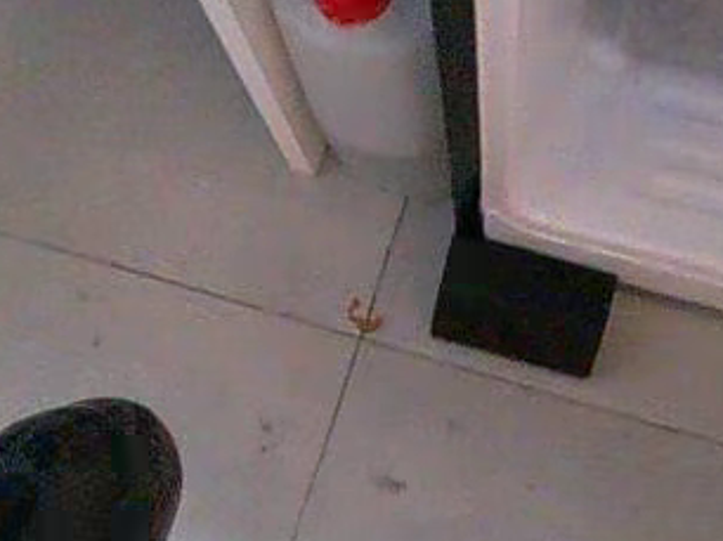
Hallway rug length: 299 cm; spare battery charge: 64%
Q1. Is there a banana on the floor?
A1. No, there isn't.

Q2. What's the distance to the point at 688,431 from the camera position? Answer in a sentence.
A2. It's roughly 0.582 meters from the lens.

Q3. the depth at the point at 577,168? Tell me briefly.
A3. Looks like 0.546 meters.

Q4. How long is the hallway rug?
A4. The hallway rug is 299 cm long.

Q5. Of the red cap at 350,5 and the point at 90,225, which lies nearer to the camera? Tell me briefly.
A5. Going with the red cap at 350,5.

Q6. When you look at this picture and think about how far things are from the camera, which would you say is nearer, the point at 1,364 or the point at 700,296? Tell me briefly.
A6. Looks like the point at 700,296.

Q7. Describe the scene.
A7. The view looks down at a pale tiled floor with dark lines between the tiles and a few smudges. A small curled orange-brown object lies near where the lines cross, with a flat black piece to its right beside a large white object. A whitish container with a red top stands at the top, and a dark rounded shape shows at the bottom left.

